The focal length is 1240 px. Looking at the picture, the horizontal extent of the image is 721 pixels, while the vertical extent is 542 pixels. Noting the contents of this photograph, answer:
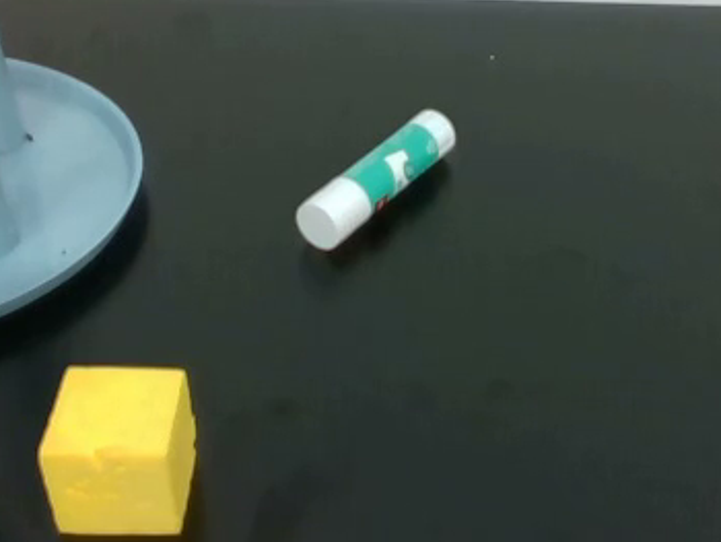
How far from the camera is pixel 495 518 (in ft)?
1.10

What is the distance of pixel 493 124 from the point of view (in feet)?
1.57

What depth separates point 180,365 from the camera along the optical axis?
1.245 feet

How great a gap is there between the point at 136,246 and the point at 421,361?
4.29 inches

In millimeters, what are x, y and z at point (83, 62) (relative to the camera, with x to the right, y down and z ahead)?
(-111, -84, 510)

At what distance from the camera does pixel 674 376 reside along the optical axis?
0.38 meters

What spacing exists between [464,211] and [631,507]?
13.9 cm

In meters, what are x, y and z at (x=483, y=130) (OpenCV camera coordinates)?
(0.047, -0.054, 0.476)

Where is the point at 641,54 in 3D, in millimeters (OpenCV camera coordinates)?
(118, -91, 520)

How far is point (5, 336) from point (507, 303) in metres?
0.16

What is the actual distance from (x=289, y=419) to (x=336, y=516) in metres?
0.04

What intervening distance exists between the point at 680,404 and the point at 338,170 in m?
0.16

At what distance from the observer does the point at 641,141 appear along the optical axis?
1.549ft

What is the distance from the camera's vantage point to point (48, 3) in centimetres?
54.7

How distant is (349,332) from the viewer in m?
0.39

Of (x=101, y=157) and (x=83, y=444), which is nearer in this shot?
(x=83, y=444)

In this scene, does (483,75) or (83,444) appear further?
(483,75)

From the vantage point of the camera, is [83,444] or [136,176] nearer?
[83,444]

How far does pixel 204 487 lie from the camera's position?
1.125 ft

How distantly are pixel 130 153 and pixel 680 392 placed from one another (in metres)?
0.21

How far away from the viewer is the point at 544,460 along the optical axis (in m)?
0.35
